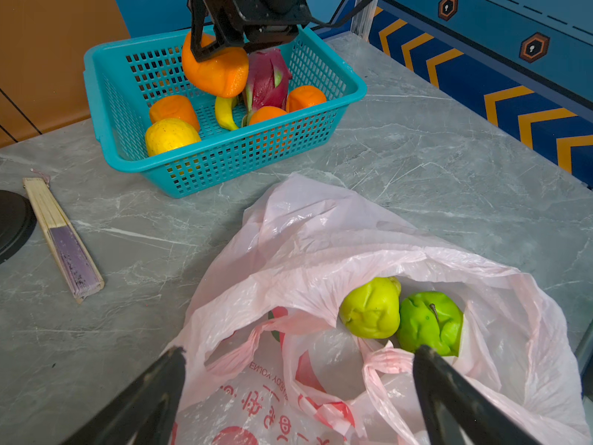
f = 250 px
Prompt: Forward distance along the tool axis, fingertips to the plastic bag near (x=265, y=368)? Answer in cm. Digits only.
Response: 10.9

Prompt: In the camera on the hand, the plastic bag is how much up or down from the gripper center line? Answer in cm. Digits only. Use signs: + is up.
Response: -16.4

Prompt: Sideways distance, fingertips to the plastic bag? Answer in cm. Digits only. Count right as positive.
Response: -3.5

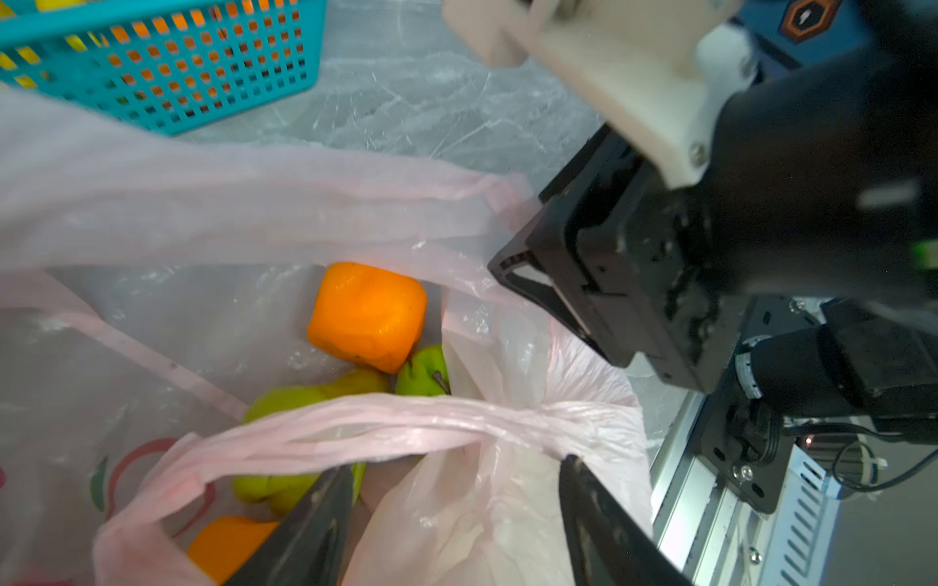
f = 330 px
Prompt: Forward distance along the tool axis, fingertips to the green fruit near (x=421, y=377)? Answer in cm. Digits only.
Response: 8.4

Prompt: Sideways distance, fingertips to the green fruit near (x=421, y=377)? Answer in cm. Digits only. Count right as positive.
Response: -1.9

